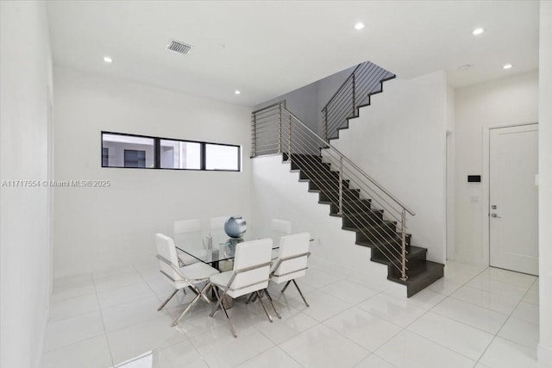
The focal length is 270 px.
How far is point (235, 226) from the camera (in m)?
3.400
